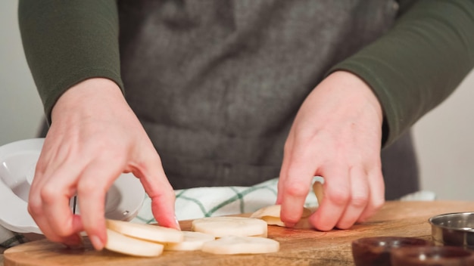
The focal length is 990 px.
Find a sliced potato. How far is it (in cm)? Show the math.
Position in the image: (146, 231)
Opposite edges: (107, 224), (183, 238)
Size in the image = sqrt((183 - 107)^2 + (238 - 224)^2) = 77 px
Actual size ≈ 6.2 cm
Distance from the camera = focal length * actual size / size in the image = 990 * 6.2 / 77 = 79.7 cm
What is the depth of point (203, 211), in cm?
99.8
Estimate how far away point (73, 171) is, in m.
0.761
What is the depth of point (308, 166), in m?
0.885
